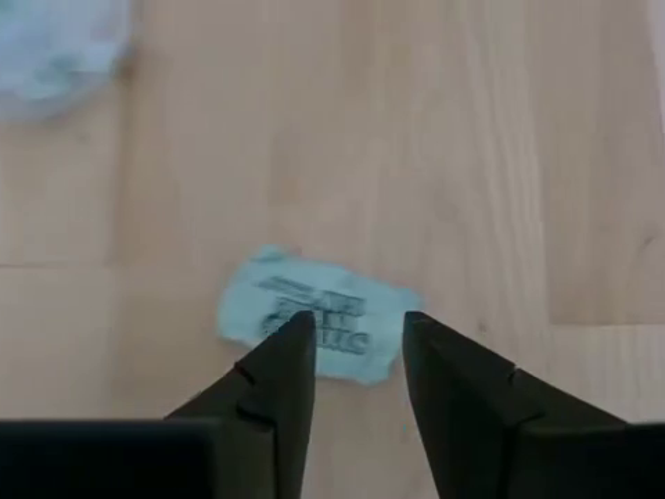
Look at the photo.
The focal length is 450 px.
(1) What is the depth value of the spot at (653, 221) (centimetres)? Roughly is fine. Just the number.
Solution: 16
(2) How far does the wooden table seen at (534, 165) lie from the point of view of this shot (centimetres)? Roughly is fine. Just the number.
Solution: 16
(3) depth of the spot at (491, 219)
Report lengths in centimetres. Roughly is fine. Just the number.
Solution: 15
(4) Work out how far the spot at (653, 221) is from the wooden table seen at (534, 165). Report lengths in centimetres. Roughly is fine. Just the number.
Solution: 5
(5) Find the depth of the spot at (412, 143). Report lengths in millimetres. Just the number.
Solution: 157
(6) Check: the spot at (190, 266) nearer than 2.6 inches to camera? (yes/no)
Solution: No.
